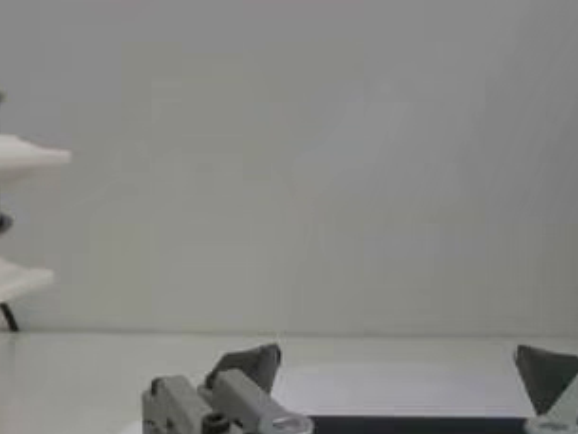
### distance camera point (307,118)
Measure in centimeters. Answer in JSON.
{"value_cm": 61.6}

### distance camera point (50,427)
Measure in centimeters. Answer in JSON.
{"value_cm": 45.5}

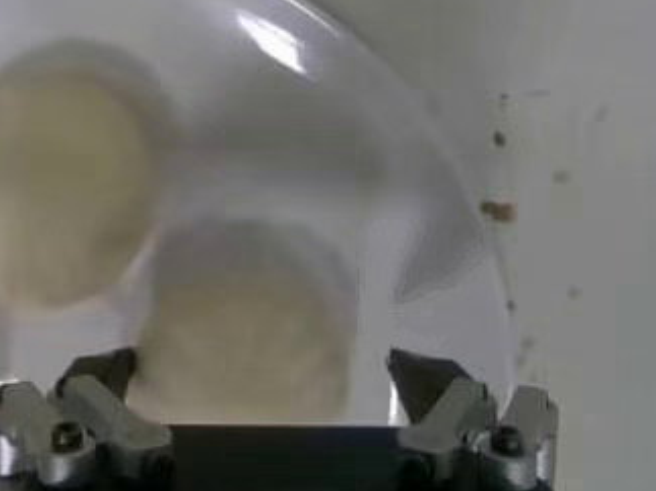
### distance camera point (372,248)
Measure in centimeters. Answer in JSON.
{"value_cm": 25.6}

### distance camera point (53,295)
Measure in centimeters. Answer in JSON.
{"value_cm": 23.0}

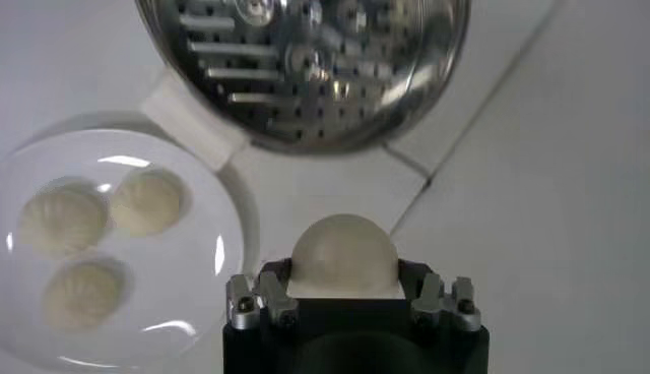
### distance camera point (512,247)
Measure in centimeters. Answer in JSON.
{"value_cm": 67.3}

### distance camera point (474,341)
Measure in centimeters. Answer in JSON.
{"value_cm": 13.9}

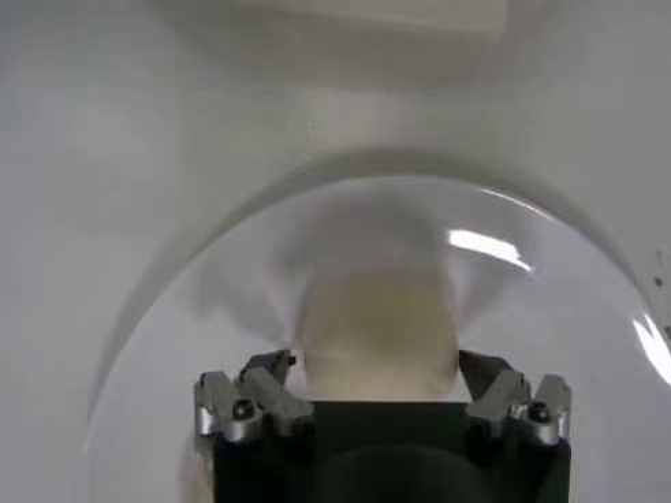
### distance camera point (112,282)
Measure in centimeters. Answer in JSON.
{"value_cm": 24.0}

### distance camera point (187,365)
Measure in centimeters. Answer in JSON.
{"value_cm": 22.4}

